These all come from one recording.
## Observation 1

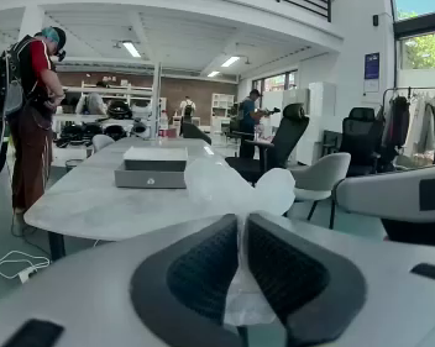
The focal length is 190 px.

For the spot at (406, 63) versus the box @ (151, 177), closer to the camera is the box @ (151, 177).
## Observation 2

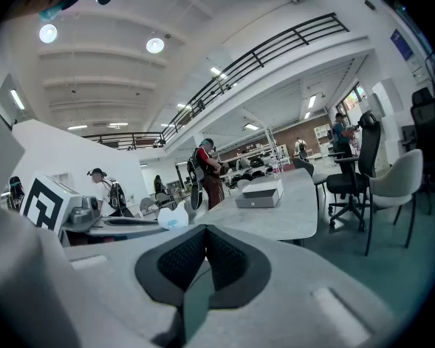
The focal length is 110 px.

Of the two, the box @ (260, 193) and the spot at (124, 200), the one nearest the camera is the box @ (260, 193).
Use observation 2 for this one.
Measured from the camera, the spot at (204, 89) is 3.11 meters away.
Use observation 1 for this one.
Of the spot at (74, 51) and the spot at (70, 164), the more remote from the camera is the spot at (74, 51).
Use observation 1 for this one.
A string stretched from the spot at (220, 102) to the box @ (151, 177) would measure 4.86 meters.
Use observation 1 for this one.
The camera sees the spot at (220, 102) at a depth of 5.03 meters.
